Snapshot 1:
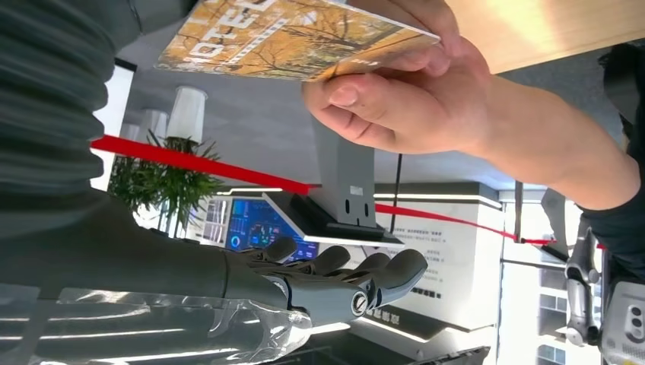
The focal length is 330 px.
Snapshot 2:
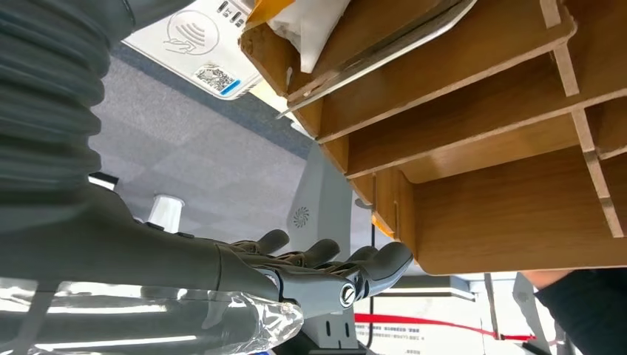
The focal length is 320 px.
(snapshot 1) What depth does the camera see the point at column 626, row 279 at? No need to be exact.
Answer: 1.4m or so.
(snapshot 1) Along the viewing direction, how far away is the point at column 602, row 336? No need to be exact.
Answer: Its depth is about 1.4m.
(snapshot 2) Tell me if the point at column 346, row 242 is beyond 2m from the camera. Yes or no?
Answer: No.
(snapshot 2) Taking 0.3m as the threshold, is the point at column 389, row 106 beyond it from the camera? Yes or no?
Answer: No.
